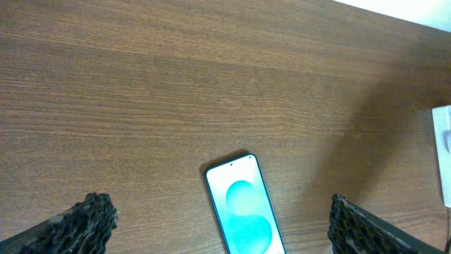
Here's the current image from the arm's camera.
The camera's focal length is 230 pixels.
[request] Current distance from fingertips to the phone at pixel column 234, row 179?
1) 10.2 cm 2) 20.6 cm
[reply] 2
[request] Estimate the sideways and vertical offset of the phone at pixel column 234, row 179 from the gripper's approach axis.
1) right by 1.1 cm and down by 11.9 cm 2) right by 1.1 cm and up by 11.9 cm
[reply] 1
